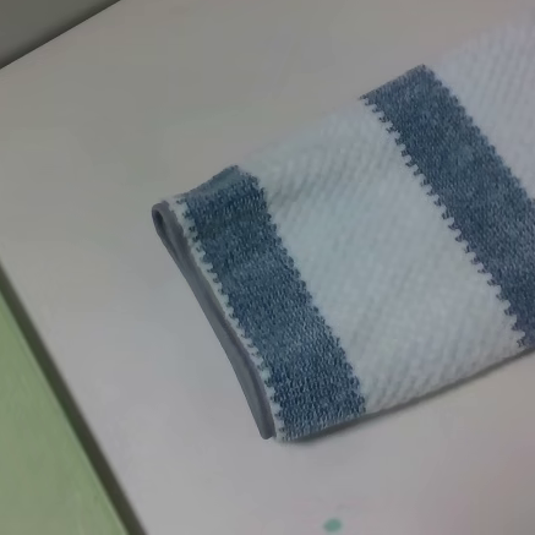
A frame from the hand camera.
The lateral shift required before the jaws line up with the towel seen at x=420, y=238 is eleven centimetres right.
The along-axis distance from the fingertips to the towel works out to twenty-nine centimetres.
